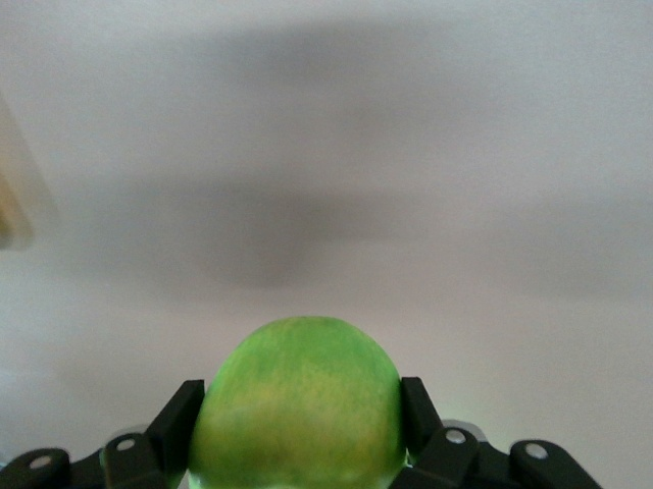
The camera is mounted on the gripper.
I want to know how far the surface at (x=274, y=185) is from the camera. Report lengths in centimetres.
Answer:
approx. 30.3 centimetres
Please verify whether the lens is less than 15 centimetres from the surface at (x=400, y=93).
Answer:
no
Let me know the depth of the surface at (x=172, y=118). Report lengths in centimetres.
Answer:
approx. 28.7 centimetres
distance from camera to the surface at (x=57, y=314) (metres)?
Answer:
approx. 0.453 metres
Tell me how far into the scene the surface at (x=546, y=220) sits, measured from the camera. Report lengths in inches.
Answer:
approx. 10.9 inches
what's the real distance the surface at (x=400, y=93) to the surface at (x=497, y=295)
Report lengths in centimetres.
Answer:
approx. 18.0 centimetres
